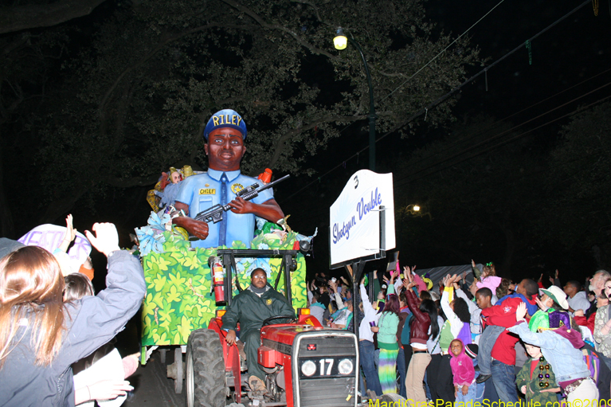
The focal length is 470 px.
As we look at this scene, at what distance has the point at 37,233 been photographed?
12.9 ft

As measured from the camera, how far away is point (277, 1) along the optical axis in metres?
13.2

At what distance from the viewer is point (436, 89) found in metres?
12.8

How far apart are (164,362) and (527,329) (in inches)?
286

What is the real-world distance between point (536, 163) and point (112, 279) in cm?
2747

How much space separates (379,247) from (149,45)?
39.5 ft

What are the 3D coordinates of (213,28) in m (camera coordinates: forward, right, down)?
(14.95, -2.91, -5.57)

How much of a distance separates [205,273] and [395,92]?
8746mm

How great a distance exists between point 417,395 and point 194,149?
9.59 m

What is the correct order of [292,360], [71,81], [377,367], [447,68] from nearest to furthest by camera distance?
[292,360] < [377,367] < [447,68] < [71,81]

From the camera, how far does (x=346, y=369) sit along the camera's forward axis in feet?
13.7

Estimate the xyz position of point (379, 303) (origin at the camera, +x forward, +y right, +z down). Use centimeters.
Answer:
(810, 127, 173)

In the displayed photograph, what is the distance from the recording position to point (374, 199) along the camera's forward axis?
4.22 m

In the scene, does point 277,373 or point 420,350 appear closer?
point 277,373

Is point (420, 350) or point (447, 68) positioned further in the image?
point (447, 68)

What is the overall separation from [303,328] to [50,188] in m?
12.3

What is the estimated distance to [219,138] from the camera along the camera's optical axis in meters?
7.97

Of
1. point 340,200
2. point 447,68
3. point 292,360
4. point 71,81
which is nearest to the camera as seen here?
point 292,360

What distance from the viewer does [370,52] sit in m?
12.7

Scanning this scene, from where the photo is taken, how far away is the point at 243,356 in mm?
5217

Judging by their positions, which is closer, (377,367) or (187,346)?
(187,346)

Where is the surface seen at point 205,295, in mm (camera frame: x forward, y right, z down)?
(6242, -1323, 1228)

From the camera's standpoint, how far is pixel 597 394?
4.22 metres
